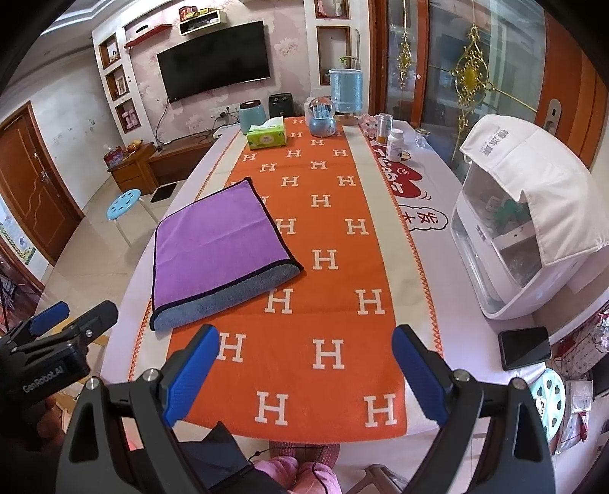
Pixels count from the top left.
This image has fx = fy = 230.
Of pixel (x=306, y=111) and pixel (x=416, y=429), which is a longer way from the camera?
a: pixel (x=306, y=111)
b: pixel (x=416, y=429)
a
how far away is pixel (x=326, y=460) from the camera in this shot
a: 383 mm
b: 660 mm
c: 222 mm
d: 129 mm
b
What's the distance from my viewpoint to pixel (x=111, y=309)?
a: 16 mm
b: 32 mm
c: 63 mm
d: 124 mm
d
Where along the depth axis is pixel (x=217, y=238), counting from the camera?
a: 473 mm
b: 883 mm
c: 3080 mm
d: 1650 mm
a
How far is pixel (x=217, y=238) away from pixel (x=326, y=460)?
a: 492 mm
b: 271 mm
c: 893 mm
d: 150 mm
c
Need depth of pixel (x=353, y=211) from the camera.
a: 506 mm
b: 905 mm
a
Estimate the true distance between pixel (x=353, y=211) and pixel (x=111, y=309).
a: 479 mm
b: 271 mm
a
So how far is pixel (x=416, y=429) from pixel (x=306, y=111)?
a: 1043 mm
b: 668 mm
a
